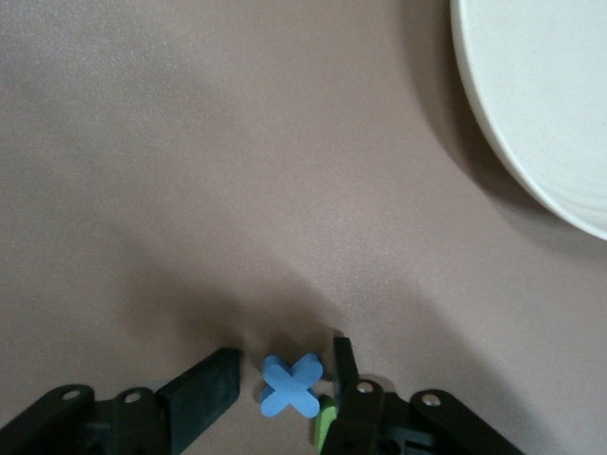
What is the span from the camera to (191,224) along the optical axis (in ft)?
0.451

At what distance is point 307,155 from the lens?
14.4cm

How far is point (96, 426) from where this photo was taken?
0.097 m

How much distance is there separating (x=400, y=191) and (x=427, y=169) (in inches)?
0.60

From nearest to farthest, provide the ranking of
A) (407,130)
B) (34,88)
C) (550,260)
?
(34,88)
(407,130)
(550,260)

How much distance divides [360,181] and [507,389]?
0.411 feet

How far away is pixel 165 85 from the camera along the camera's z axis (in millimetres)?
131

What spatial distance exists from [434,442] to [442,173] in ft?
0.338

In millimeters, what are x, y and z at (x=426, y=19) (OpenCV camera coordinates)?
(49, -87, 149)

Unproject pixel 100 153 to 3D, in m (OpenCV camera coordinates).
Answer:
(-0.073, -0.028, 0.128)

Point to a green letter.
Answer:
(325, 423)

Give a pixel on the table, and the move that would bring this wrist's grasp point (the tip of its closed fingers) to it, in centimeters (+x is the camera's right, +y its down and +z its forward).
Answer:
(218, 218), offset (-2.3, -6.7, -2.5)

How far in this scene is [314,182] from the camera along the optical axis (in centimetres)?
14.6

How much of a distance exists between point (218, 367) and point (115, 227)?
63 mm

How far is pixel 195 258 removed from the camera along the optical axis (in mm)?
139

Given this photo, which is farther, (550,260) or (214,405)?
(550,260)

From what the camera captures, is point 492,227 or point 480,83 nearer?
point 480,83

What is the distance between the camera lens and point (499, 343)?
17.3cm

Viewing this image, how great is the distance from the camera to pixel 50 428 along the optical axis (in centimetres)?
9.4
